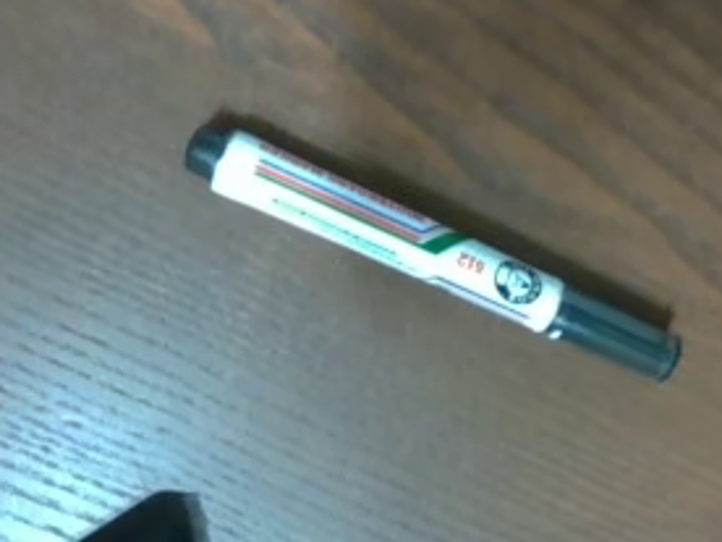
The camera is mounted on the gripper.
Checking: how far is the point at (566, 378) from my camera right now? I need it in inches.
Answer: 9.3 in
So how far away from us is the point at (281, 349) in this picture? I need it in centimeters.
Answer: 23.1 cm
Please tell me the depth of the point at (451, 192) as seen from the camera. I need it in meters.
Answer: 0.229 m
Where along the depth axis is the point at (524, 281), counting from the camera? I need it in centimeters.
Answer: 21.8 cm
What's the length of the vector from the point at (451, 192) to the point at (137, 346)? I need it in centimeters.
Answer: 9.0 cm
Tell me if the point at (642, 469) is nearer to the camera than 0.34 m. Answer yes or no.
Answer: yes
